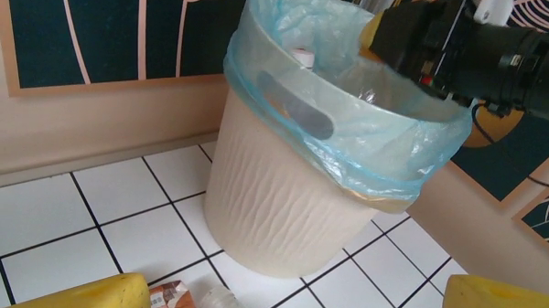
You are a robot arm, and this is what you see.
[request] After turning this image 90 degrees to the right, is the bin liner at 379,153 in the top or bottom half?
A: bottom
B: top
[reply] A: bottom
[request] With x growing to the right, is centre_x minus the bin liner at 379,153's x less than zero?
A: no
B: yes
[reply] B: yes
